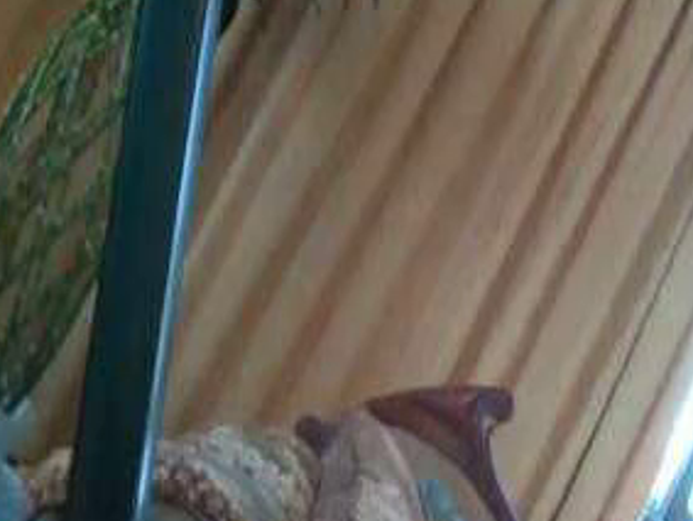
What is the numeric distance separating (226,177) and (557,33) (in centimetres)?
101.3

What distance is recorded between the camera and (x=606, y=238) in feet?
7.340

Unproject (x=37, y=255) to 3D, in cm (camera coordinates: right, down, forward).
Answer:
(-69.0, -0.6, 186.0)

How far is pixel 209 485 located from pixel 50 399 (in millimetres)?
1367

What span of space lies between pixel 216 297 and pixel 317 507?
1137mm

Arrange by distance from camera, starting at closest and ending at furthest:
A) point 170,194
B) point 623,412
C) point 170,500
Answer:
1. point 170,194
2. point 170,500
3. point 623,412

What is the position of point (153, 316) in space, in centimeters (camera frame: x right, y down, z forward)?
(-7.7, 1.7, 32.7)

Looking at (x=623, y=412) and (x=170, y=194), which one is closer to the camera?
(x=170, y=194)

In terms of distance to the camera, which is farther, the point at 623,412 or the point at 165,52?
the point at 623,412

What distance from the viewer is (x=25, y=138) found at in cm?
177.1

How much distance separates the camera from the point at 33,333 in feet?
5.820

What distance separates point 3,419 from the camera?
1.571 meters

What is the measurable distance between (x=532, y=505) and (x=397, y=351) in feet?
1.580

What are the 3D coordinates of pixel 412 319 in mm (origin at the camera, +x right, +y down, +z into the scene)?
(188, 124, 2214)

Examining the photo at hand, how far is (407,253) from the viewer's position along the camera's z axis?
2.251 metres

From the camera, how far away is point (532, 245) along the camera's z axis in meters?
2.245

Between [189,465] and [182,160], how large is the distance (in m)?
0.566

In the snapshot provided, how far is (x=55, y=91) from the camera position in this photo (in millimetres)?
1741

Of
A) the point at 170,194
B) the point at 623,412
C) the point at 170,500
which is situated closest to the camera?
the point at 170,194

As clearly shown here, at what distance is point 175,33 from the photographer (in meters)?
0.339

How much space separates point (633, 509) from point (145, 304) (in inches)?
79.88

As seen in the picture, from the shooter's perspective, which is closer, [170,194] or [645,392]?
[170,194]

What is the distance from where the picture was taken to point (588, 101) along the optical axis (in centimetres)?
229.8
